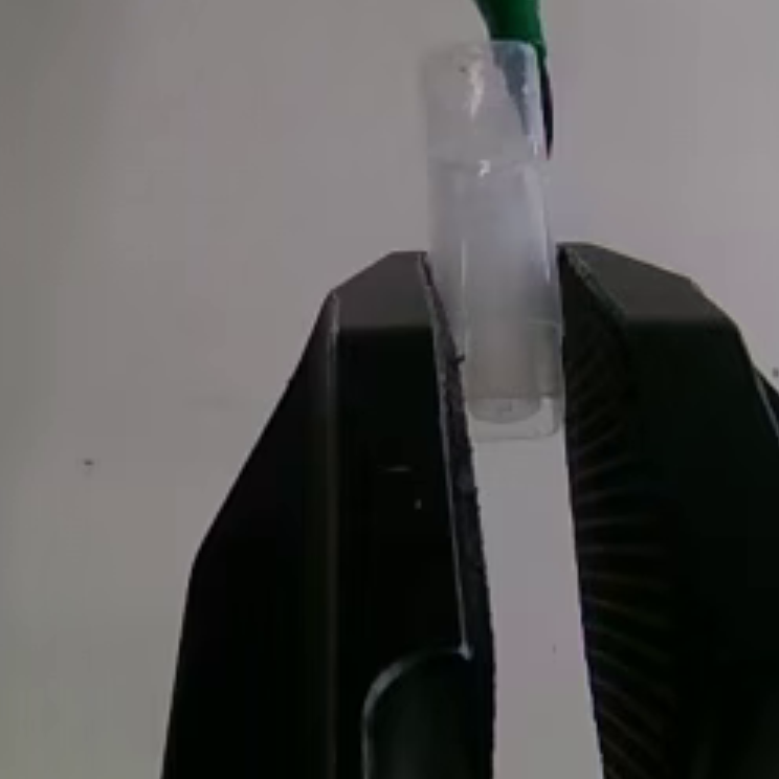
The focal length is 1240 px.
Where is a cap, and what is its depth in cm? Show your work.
Position in the image: (485, 234)
Edge pixels: (472, 47), (509, 437)
Size in the image = √((509 − 472)² + (437 − 47)²) = 392 px
Actual size ≈ 3.3 cm
Depth = focal length × actual size / size in the image = 1240 × 3.3 / 392 = 10.4 cm
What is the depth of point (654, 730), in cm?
6.6
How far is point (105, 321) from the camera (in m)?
0.158
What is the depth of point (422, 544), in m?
0.064
